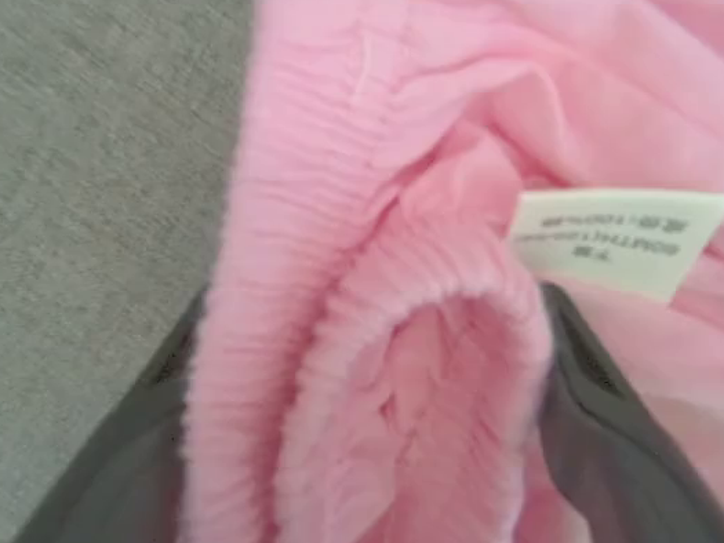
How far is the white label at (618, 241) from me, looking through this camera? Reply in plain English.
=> 109 mm or so.
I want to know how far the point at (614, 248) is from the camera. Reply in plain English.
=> About 109 mm from the camera.
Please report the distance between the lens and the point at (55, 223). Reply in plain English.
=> 128 mm.
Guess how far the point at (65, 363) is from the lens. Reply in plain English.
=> I'd say 135 mm.
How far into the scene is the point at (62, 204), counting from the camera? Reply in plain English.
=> I'd estimate 127 mm.
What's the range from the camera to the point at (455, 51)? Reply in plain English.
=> It's roughly 98 mm from the lens.
